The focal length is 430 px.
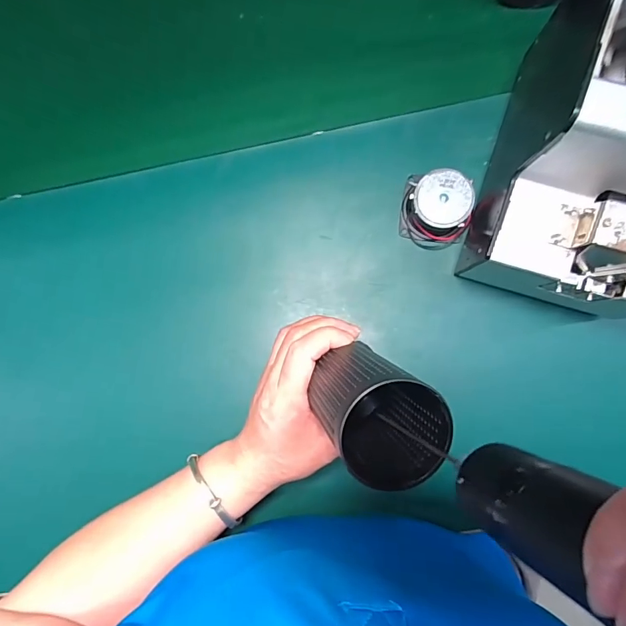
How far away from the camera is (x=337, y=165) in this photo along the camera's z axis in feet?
1.22

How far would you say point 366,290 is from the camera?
36.7cm

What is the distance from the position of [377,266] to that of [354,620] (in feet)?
0.82

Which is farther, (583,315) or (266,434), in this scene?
(583,315)

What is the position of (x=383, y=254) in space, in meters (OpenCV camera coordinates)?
(0.057, -0.048, 0.365)

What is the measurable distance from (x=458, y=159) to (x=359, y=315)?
0.15 m

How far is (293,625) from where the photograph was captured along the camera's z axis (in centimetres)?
19.5

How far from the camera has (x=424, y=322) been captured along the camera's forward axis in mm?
362

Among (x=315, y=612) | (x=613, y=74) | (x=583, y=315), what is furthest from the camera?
(x=583, y=315)

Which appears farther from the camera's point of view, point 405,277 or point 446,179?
point 405,277

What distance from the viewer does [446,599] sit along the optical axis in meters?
0.20

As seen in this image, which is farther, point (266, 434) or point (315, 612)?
point (266, 434)

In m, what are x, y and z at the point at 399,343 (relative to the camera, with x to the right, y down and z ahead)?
(0.071, 0.025, 0.364)

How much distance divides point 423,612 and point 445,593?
0.047 feet

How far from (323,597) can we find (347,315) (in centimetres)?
20.9

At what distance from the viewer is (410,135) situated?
0.37 meters

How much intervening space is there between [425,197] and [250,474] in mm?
236

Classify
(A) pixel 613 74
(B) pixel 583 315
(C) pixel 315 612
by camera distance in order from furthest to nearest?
(B) pixel 583 315 > (A) pixel 613 74 > (C) pixel 315 612

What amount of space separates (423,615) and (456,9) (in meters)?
0.45

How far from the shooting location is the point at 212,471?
29.2cm

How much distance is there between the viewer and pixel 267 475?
28.4 centimetres

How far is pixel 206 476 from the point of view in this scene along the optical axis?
0.29 meters

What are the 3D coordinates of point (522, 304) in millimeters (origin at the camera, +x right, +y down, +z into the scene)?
(170, -7, 362)
